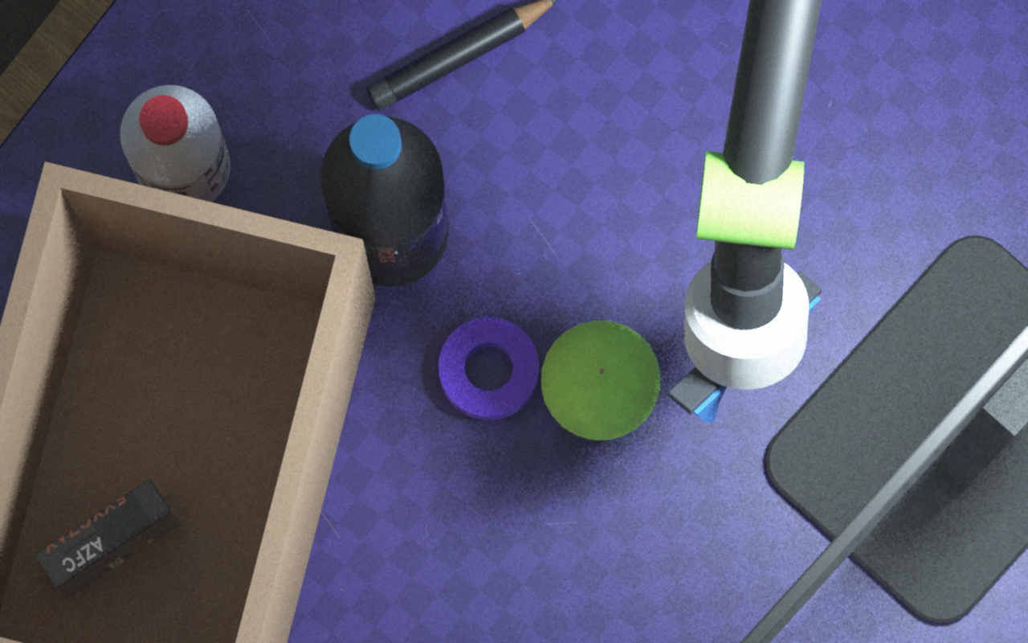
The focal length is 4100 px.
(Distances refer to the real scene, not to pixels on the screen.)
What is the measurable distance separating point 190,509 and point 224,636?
0.086 metres

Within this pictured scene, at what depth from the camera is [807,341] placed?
8.876ft

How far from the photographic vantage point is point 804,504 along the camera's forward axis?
267.8 centimetres

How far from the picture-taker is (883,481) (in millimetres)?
2681

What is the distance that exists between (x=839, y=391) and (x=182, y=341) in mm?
434

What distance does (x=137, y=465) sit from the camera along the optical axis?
2.691 meters

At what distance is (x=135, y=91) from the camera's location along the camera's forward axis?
2.733 meters

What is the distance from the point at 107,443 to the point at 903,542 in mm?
525

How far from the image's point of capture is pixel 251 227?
2.495 meters

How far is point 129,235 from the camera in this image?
2616 mm

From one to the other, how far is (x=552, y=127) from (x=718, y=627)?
350mm

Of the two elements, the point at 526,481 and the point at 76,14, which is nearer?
the point at 526,481

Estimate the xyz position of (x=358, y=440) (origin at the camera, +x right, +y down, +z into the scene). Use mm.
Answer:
(-102, 78, 2696)

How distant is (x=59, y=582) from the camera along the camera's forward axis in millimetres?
2605

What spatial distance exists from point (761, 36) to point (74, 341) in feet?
2.006

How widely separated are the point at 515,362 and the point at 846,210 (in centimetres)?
24.4

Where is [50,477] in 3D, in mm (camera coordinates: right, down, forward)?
(-304, 102, 2689)

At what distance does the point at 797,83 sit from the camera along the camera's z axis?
2.316m

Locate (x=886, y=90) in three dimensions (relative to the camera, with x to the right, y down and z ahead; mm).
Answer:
(248, -154, 2731)
